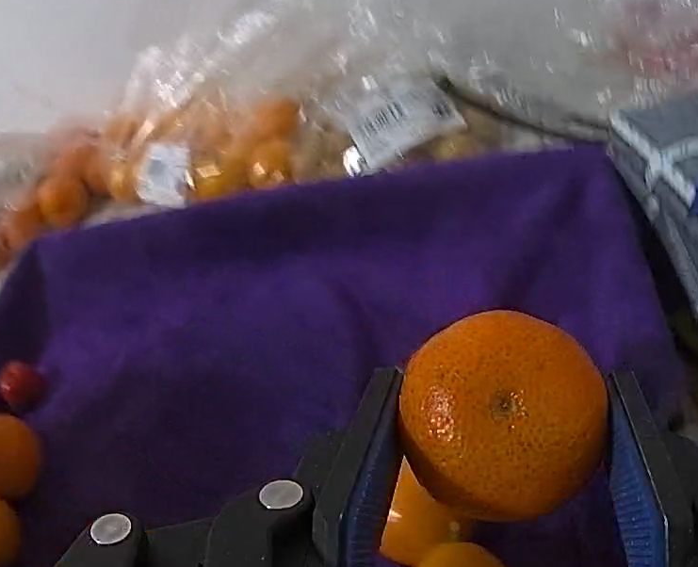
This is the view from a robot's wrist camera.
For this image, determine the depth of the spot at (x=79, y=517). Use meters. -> 0.207 m
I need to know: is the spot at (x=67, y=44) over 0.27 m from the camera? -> yes
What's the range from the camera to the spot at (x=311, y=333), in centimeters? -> 23.2 cm
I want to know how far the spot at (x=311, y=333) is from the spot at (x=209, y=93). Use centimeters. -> 20.5 cm
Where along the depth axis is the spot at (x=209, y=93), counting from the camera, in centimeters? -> 35.8 cm
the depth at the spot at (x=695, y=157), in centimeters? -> 15.7 cm
